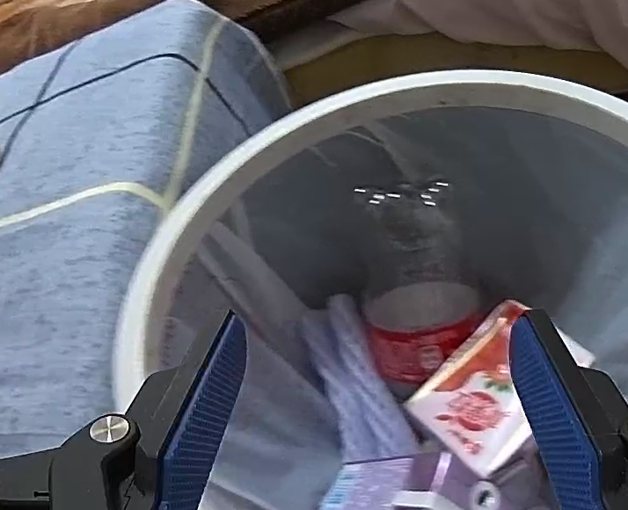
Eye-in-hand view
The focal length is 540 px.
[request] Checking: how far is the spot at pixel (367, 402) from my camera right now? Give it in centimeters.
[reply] About 26.8 cm
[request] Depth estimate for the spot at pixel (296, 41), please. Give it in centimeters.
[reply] About 59.4 cm
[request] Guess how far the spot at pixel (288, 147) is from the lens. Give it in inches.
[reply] About 10.1 in
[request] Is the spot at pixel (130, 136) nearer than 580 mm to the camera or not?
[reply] Yes
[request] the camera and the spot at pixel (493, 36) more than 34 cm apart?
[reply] Yes
